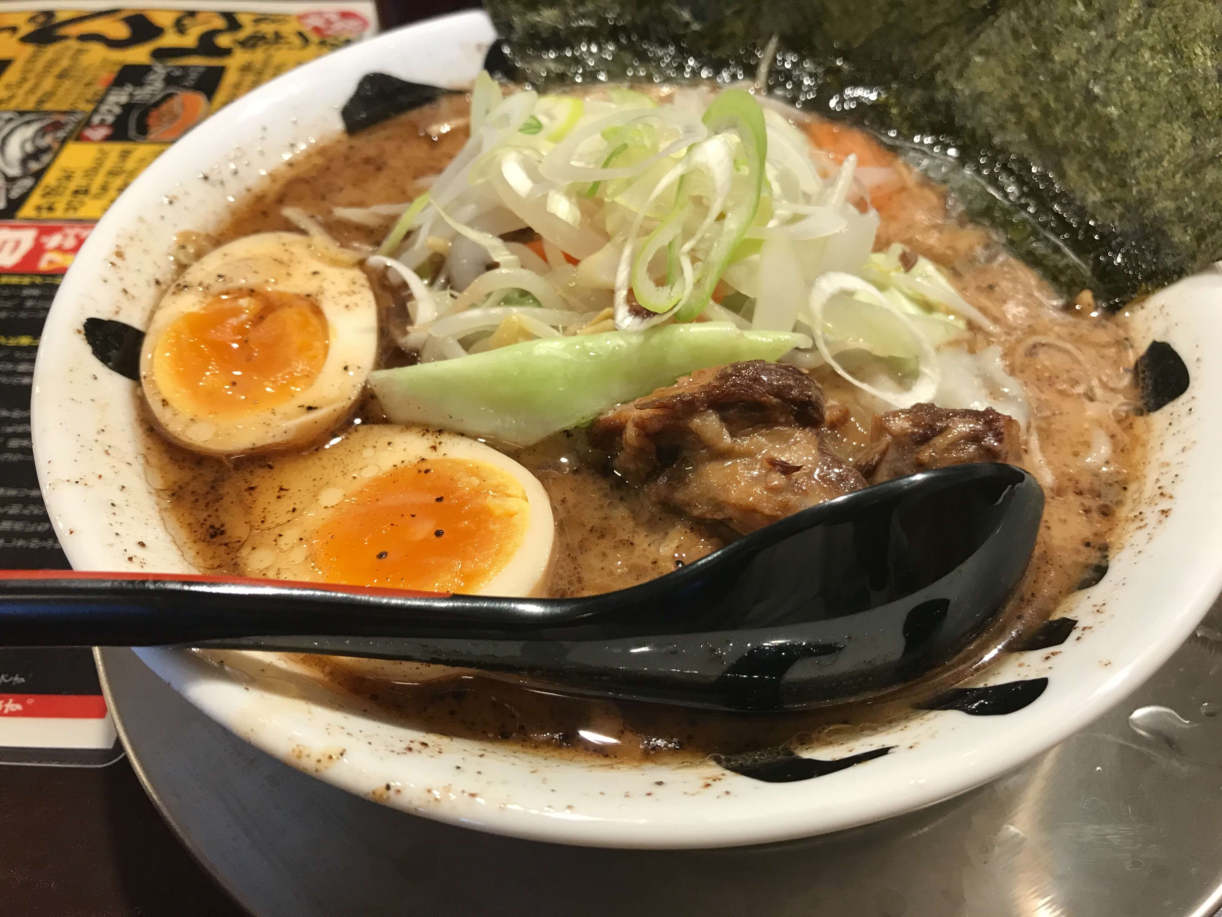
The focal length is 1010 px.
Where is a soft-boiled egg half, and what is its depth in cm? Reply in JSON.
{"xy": [400, 515], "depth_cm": 17.1}
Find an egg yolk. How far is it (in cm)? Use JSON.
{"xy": [424, 527], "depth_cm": 16.8}
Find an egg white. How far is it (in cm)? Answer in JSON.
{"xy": [359, 466], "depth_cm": 18.3}
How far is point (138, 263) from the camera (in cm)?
20.0
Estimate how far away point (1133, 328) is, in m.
0.202
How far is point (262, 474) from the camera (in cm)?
18.7
